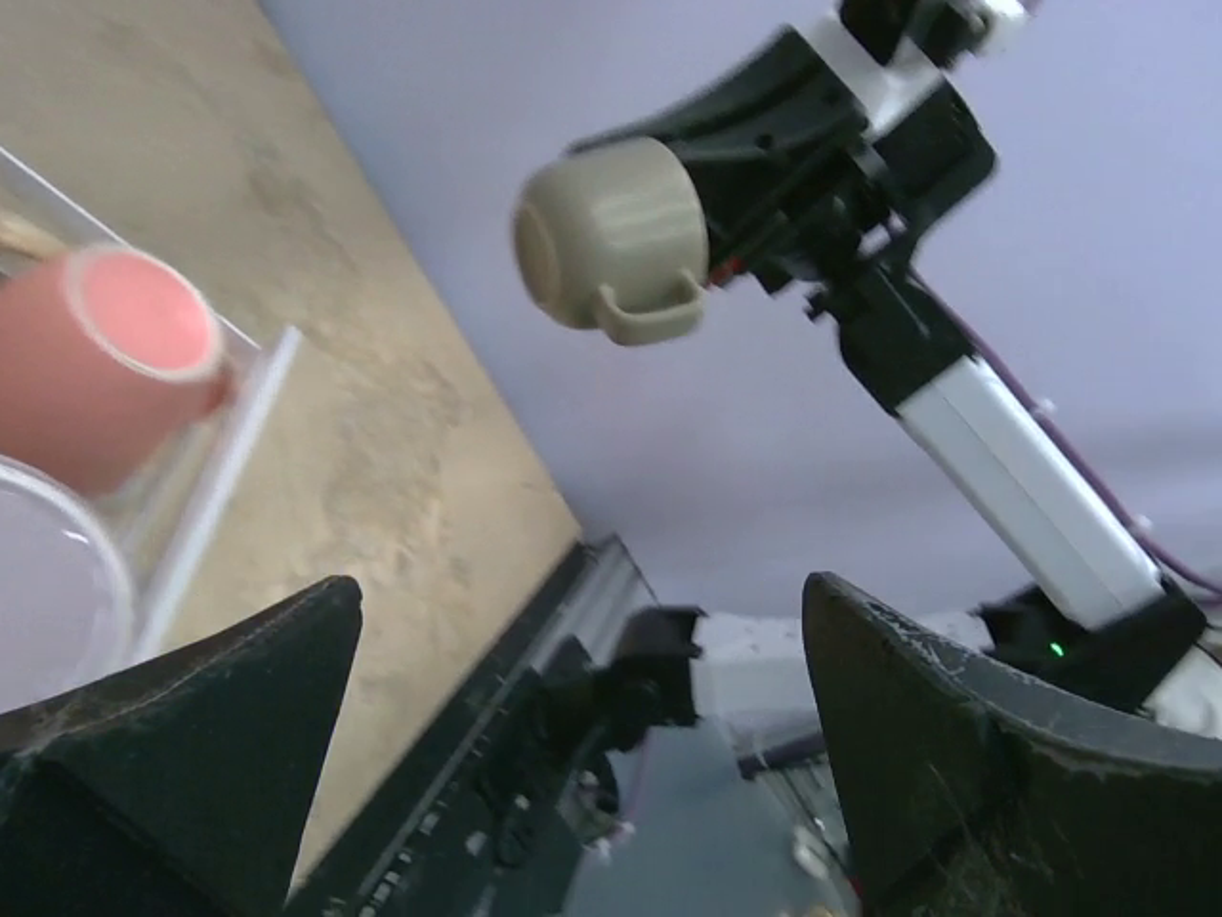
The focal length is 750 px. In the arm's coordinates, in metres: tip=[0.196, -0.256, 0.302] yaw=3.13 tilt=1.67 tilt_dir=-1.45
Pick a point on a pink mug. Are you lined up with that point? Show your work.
Pink mug: at (111, 344)
Where the gripper would land, going straight down: left of the image
Error right in the image ≈ -0.087 m, after correcting for the viewing angle (in raw pixels, the point is right of the landing spot)
Error up in the image ≈ 0.123 m
Image right, in the arm's axes = (cos(yaw), sin(yaw)) = (cos(3.13), sin(3.13)) = (-1.000, 0.012)
Image up, in the arm's axes = (-sin(yaw), cos(yaw)) = (-0.012, -1.000)
Move = error right × image right + error up × image up = -0.087 × (-1.000, 0.012) + 0.123 × (-0.012, -1.000) = (0.086, -0.124) m
Goal = tip + move = (0.196, -0.256) + (0.086, -0.124) = (0.282, -0.380) m
Length of the move = √(0.086² + (-0.124)²) = 0.151 m
Lined up (within 0.02 m)? 0.151 ≥ 0.02, so no
